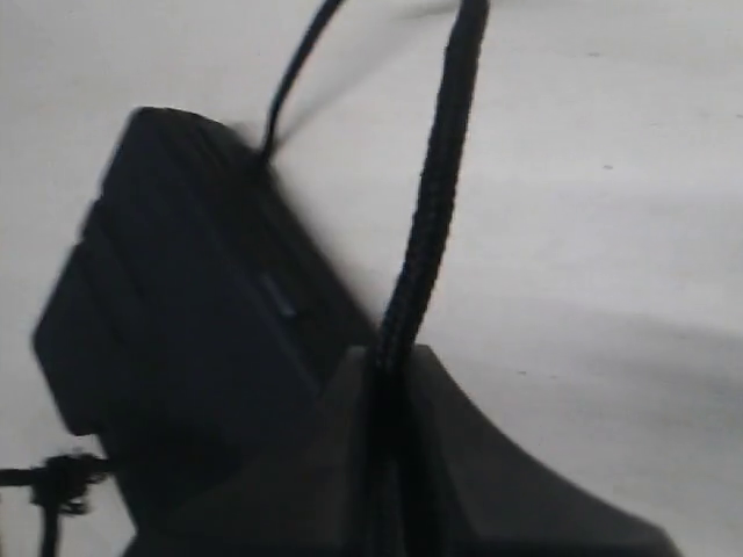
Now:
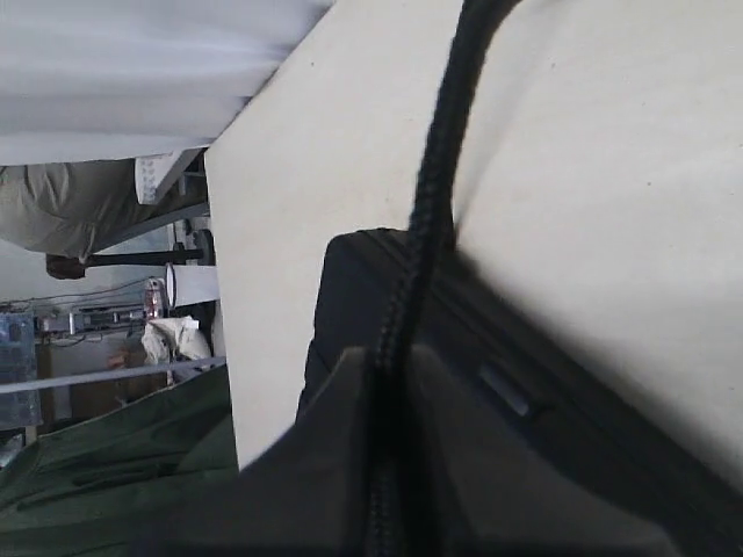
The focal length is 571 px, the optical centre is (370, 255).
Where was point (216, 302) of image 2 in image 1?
out of view
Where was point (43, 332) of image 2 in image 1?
out of view
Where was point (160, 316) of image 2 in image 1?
out of view
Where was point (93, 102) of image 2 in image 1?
out of view
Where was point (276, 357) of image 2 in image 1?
[35, 247]
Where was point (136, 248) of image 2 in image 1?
out of view
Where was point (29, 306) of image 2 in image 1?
out of view
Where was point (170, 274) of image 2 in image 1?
out of view
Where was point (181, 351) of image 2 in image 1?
out of view
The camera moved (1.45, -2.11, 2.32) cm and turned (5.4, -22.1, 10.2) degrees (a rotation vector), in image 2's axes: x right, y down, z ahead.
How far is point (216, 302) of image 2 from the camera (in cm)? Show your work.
Same point in image 1: out of view, so can't triangulate
Depth ≈ 375.8 cm
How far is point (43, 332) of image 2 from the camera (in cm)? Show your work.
Same point in image 1: out of view, so can't triangulate
Depth ≈ 385.8 cm
